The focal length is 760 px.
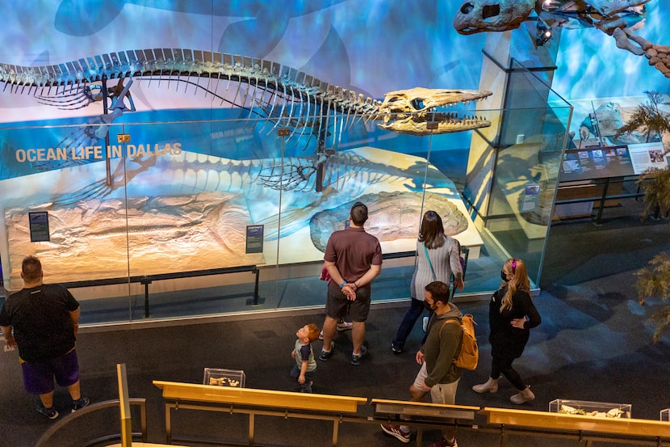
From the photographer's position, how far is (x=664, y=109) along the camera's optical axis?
38.2ft

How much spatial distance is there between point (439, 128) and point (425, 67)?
10.7 ft

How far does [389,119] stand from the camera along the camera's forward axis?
7.16 metres

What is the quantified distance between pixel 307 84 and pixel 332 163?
3.69 feet

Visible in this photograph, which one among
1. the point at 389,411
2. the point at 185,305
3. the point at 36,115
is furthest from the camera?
the point at 36,115

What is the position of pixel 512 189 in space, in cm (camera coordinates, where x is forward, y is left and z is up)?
(795, -186, 36)

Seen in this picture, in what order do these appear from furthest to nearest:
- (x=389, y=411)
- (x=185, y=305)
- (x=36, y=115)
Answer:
(x=36, y=115)
(x=185, y=305)
(x=389, y=411)

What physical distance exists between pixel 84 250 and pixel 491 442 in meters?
3.79

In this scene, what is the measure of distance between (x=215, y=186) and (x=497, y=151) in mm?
2958

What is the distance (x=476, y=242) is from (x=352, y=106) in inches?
75.2

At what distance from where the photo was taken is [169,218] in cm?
680

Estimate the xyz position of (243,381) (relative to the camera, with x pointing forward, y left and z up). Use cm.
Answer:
(486, 59, -101)

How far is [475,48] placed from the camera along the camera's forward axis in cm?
1013

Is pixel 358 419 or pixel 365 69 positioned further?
pixel 365 69

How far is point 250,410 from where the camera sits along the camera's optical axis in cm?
462

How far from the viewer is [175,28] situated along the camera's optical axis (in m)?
8.88

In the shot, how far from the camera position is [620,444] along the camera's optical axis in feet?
19.1

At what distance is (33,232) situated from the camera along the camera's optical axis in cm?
640

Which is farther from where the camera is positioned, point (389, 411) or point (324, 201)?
point (324, 201)

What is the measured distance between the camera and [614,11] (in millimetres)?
6977

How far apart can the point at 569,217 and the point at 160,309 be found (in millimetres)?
5520

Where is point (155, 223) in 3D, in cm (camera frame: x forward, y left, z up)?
(677, 161, 0)

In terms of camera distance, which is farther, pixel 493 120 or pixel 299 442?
pixel 493 120
